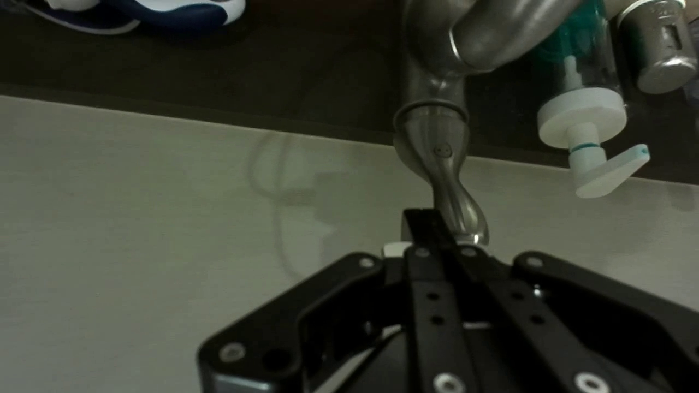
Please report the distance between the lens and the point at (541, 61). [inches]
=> 13.4 inches
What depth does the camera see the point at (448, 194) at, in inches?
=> 8.8 inches
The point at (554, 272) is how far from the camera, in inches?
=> 4.5 inches
